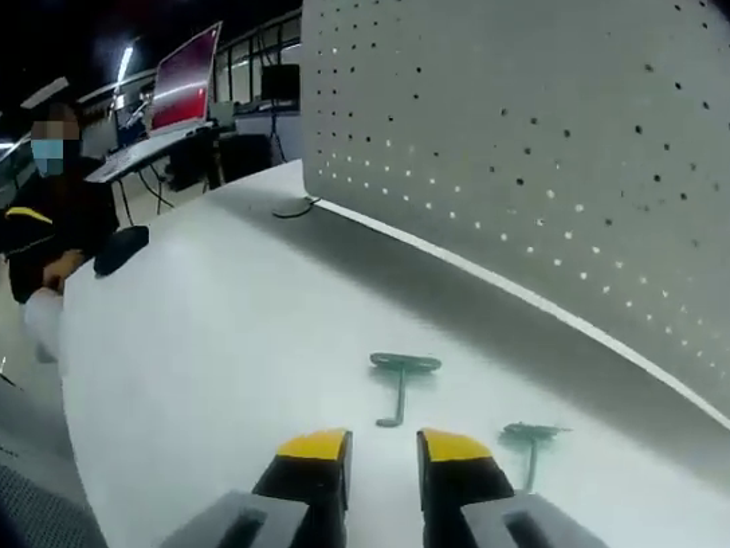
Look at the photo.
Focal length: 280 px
Point (x=222, y=390) and the nearer-centre hook at (x=403, y=370) sit about 0.121 m from each other.
Point (x=435, y=274) and point (x=340, y=175) sit about 0.164 m from each other.
Point (x=265, y=435) and point (x=418, y=184) sit about 0.242 m from each other.
Point (x=384, y=61) and point (x=232, y=242) sit about 0.252 m from each other.
In this image, the depth of point (x=418, y=184) is roughly 0.259 m.
The depth at the nearer-centre hook at (x=403, y=370) is 0.171 m.
The photo places point (x=265, y=435) at a depth of 0.137 m.
